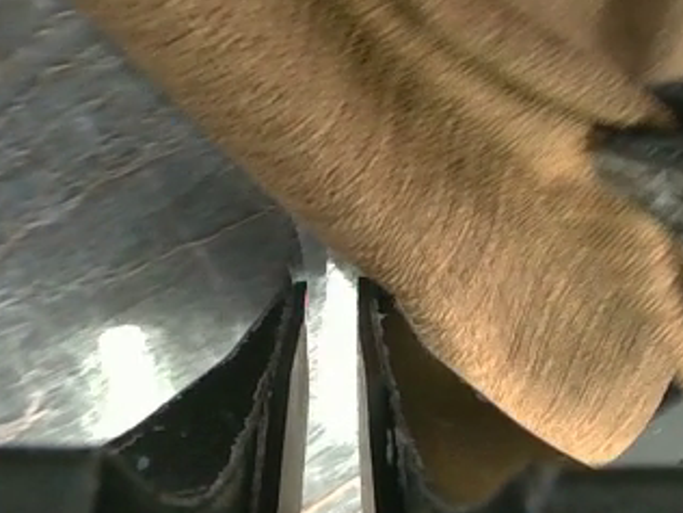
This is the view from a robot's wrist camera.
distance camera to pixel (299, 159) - 11 cm
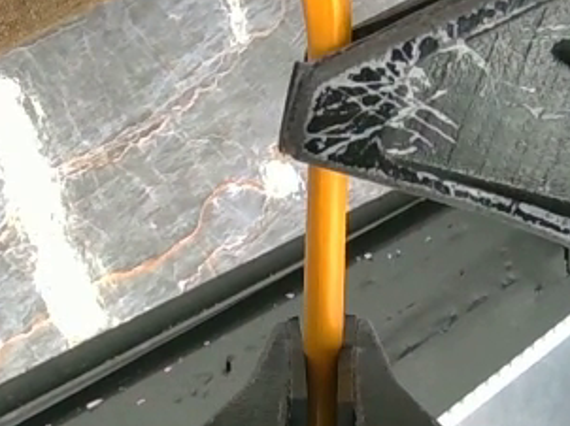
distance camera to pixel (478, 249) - 38 cm
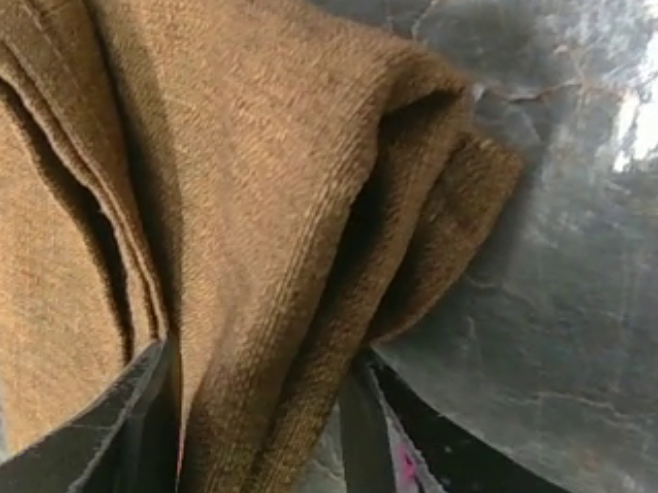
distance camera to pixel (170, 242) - 17 cm
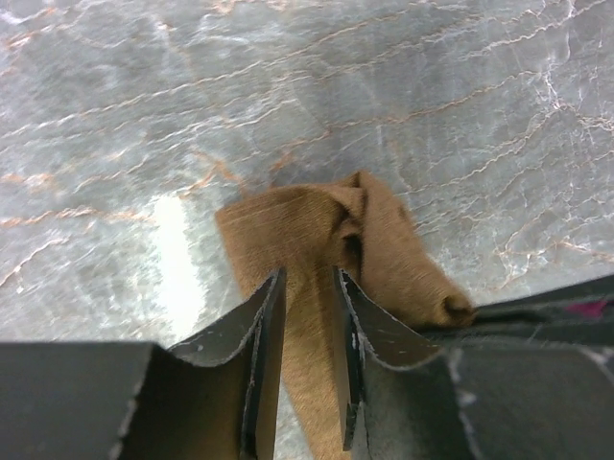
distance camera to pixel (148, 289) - 18 cm
